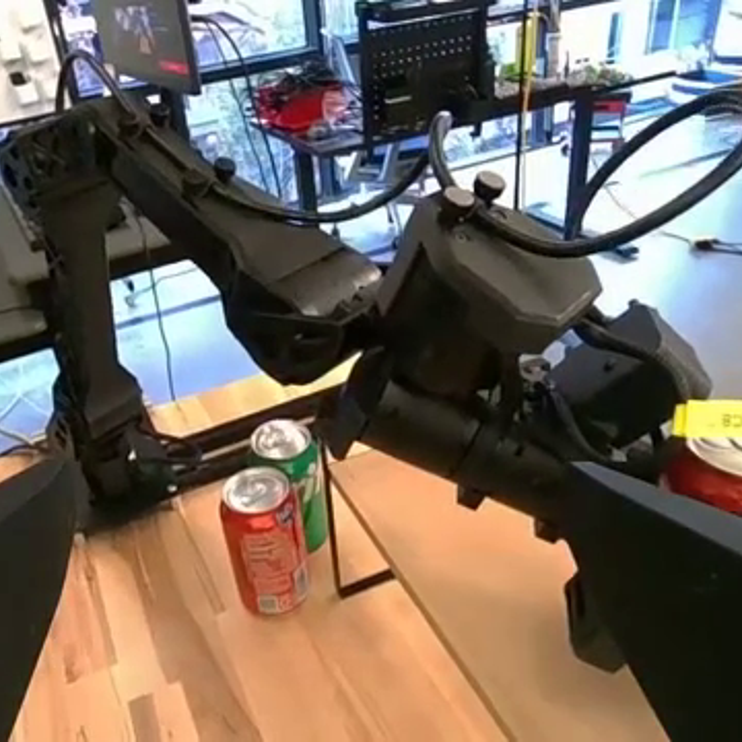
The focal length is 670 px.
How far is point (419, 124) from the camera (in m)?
2.275
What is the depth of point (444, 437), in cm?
30.5
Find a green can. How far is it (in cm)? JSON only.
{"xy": [285, 446], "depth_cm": 57.8}
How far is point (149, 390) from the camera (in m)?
2.480
